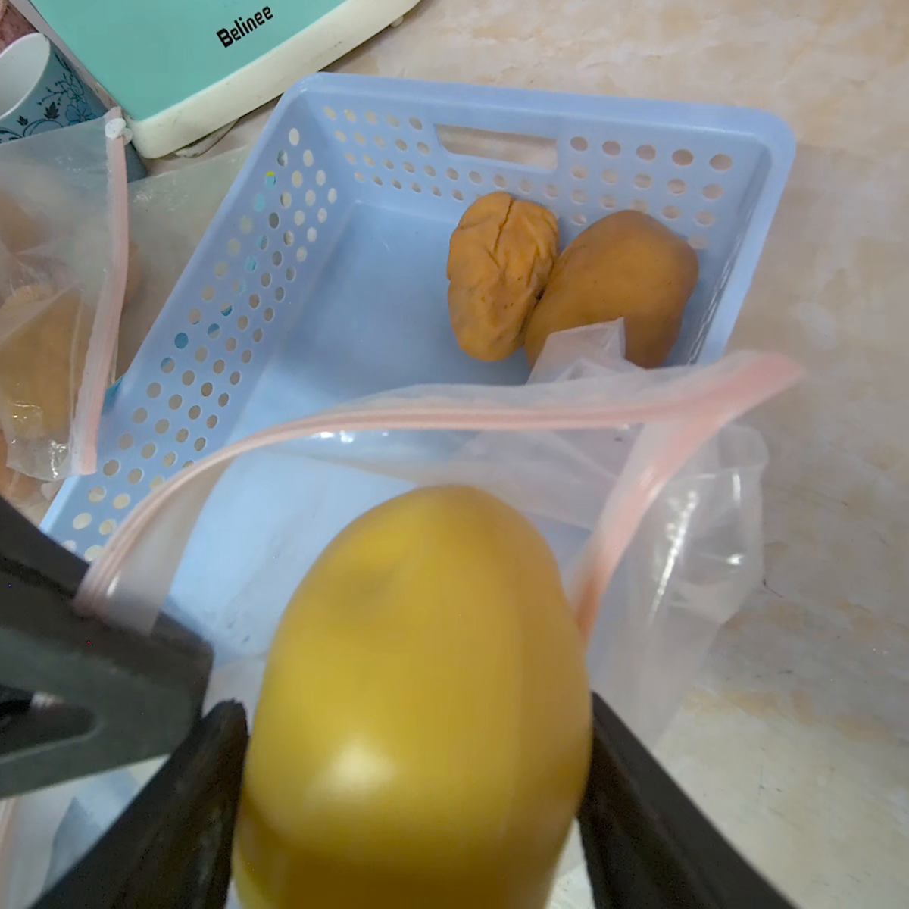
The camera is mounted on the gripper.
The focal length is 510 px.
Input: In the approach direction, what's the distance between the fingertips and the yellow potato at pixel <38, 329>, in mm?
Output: around 211 mm
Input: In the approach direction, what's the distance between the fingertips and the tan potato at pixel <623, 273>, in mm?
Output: around 170 mm
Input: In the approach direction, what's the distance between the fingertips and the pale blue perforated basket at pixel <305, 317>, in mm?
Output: around 275 mm
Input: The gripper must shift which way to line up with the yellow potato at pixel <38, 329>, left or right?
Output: left
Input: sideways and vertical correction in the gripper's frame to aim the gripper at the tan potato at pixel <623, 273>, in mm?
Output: right: 94 mm, up: 48 mm
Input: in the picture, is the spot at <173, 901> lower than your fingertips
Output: yes
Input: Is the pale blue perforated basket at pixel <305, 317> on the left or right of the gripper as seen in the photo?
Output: left
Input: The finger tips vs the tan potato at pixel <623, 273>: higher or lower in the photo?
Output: lower
